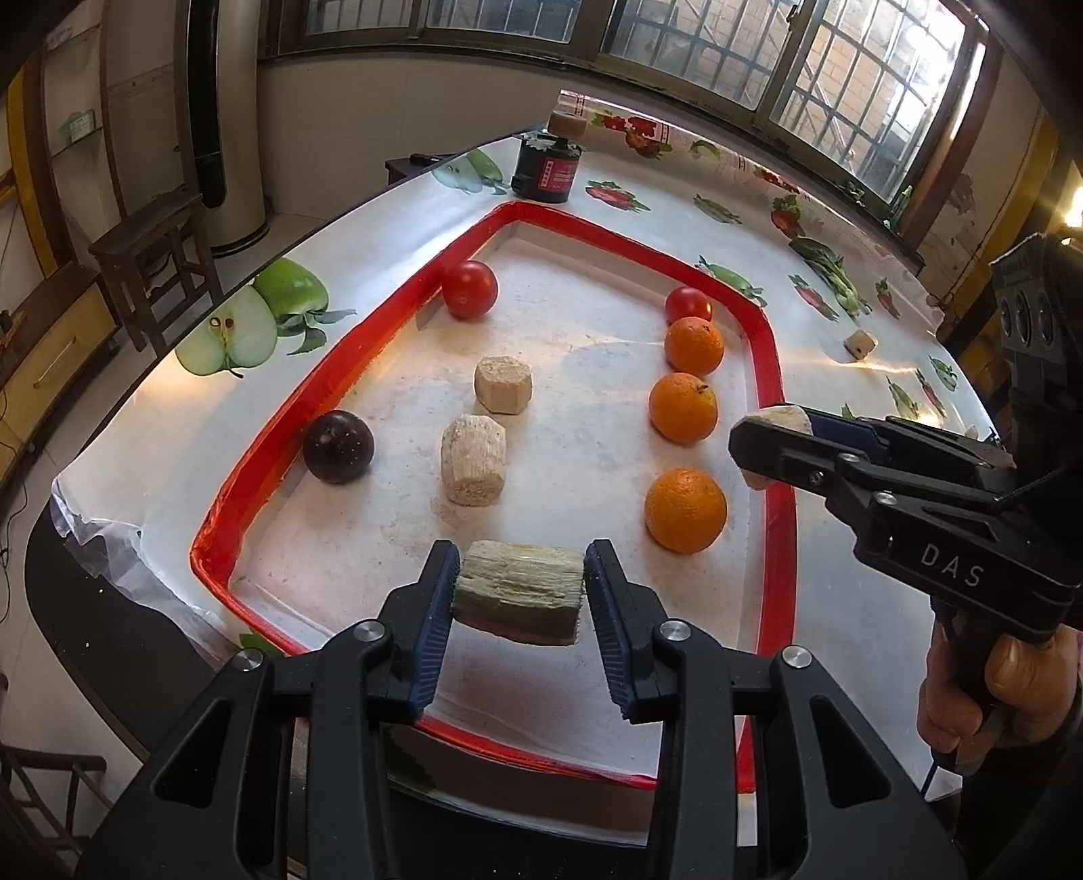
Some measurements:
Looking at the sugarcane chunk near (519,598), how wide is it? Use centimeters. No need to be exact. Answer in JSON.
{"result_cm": 3}
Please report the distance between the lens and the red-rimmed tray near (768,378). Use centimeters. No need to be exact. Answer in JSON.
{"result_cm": 23}
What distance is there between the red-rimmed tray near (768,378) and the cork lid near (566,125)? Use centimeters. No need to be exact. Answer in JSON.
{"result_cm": 28}
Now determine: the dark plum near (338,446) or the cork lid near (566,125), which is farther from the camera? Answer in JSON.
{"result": "cork lid"}
